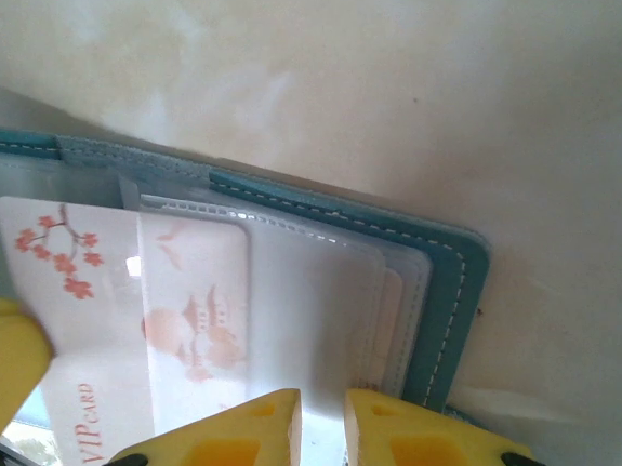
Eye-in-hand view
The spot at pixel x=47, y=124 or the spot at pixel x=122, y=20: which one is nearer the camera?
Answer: The spot at pixel x=122, y=20.
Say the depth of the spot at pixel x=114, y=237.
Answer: 9.5 cm.
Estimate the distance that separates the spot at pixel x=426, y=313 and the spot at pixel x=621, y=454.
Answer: 4.5 cm.
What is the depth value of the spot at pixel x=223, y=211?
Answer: 8.9 cm.
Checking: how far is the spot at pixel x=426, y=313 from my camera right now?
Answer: 8.2 cm.
